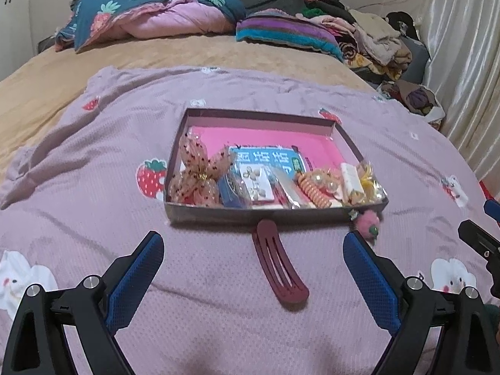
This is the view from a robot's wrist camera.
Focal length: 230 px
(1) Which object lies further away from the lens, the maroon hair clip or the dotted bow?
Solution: The dotted bow.
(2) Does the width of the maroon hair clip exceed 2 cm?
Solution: Yes.
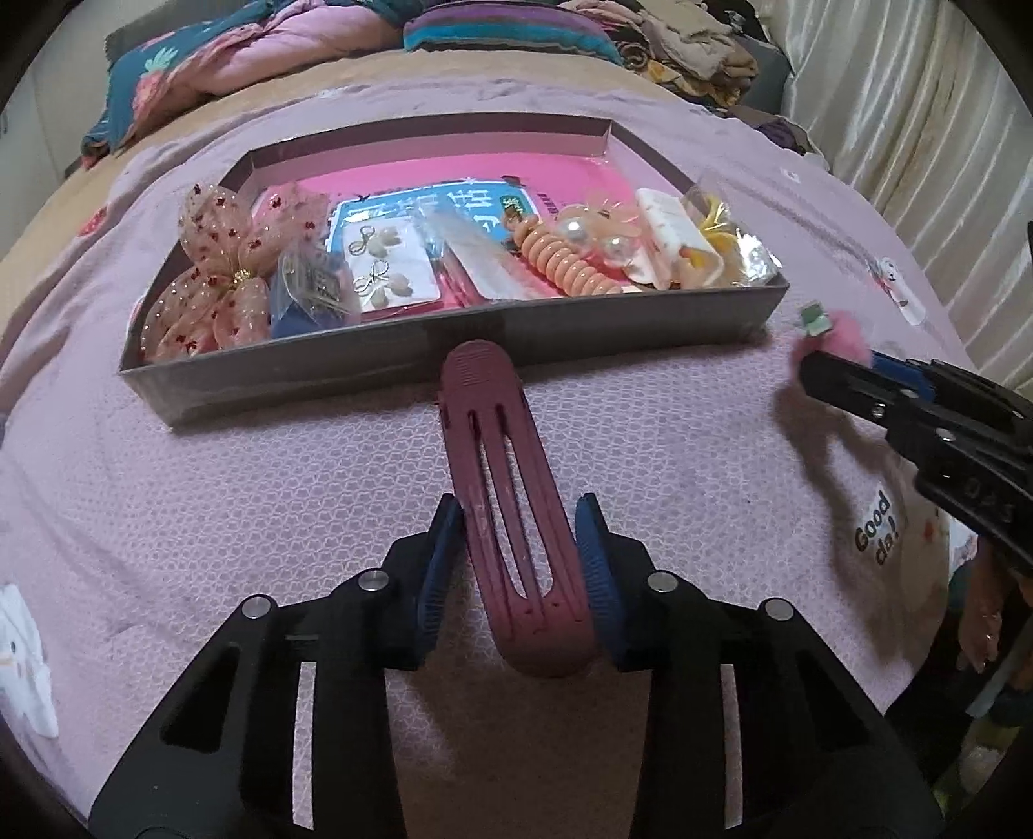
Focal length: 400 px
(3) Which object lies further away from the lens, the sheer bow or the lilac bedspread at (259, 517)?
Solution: The sheer bow.
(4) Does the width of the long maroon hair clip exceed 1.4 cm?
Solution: Yes.
